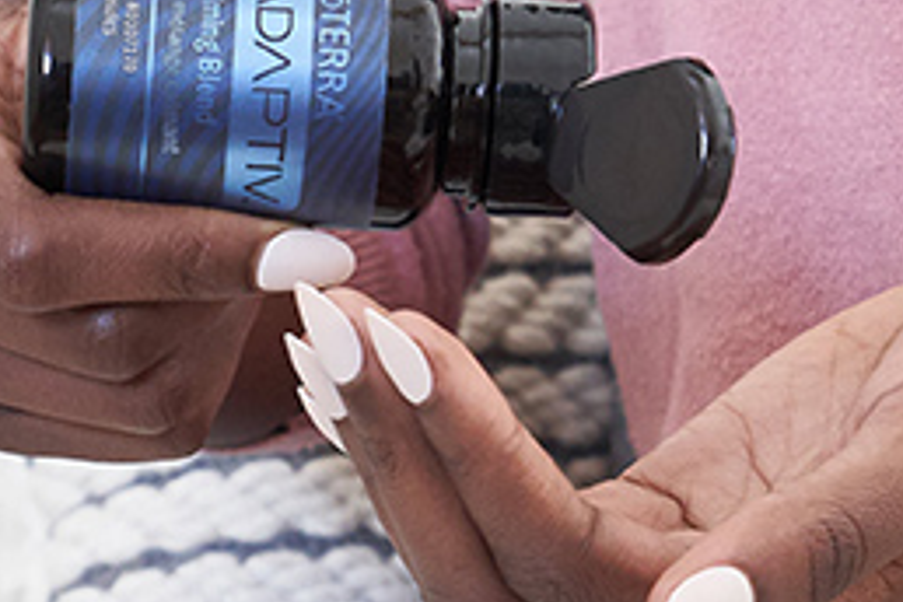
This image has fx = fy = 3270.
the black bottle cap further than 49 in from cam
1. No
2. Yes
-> 1. No
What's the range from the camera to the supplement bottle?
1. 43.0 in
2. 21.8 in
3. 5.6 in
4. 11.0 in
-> 2. 21.8 in
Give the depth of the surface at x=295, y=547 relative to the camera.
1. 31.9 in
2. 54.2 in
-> 1. 31.9 in
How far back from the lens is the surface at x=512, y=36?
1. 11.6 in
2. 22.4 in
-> 2. 22.4 in
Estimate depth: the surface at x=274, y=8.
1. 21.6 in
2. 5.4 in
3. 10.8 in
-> 1. 21.6 in
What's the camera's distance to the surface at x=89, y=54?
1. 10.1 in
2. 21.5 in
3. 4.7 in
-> 2. 21.5 in
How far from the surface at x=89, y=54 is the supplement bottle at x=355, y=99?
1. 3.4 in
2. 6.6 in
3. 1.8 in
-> 3. 1.8 in
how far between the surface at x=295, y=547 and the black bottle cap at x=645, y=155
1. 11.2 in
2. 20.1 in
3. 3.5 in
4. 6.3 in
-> 1. 11.2 in
